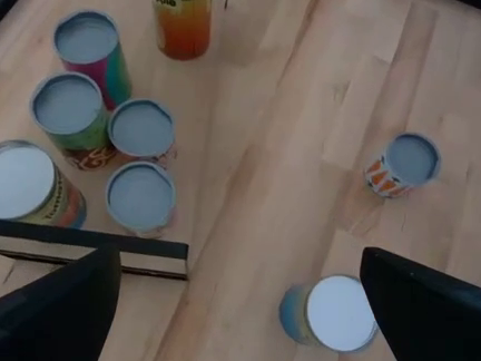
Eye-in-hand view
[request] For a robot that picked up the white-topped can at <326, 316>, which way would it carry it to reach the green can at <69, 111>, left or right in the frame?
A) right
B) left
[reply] B)
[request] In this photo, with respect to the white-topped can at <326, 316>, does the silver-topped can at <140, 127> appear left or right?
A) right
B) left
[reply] B)
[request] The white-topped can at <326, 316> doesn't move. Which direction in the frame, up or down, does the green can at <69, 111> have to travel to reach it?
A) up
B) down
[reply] B)
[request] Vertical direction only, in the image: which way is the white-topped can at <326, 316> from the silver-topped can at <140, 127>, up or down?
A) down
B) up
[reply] A)
